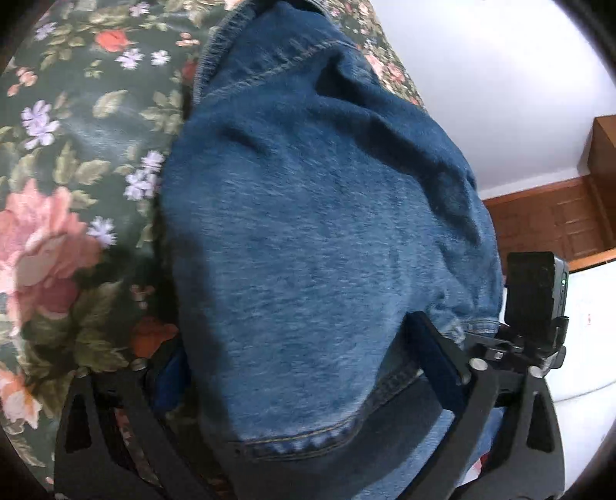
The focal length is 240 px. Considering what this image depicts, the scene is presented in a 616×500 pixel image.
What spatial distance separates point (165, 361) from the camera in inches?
2.71

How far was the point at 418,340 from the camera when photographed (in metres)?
0.093

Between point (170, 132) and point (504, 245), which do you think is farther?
point (504, 245)

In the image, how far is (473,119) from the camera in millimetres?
1144

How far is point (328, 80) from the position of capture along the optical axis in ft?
0.344

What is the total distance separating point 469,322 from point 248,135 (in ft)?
0.553

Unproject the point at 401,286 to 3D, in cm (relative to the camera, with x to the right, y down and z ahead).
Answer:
(4.1, 1.7, 9.9)

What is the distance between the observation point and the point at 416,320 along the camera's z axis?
0.320 ft

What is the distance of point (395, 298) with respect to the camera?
9.6 cm

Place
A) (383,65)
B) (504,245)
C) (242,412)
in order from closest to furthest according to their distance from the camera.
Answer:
(242,412)
(383,65)
(504,245)

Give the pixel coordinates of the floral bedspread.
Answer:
(69,162)

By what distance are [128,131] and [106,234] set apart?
52 mm

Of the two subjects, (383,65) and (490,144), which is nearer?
(383,65)

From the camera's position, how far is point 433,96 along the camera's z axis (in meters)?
1.092

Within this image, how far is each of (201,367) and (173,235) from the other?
0.164 ft

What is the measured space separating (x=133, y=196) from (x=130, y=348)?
0.078 meters

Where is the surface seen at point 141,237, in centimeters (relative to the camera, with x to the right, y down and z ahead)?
(-8.3, -0.5, 9.6)

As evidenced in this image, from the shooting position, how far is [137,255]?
0.311 ft
